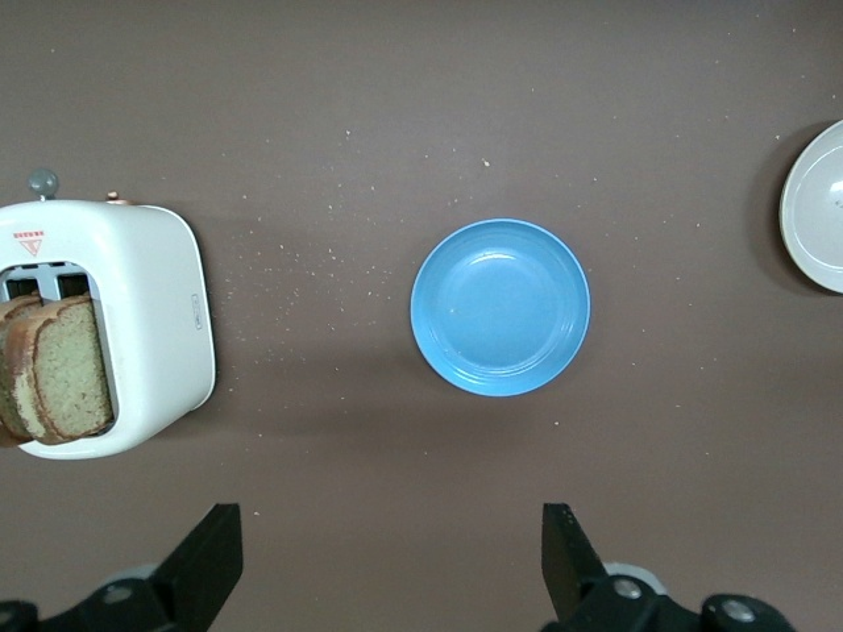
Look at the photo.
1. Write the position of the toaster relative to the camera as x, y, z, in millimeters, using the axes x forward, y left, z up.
(430, 252, 56)
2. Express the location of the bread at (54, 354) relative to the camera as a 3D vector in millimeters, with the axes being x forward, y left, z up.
(376, 277, -25)
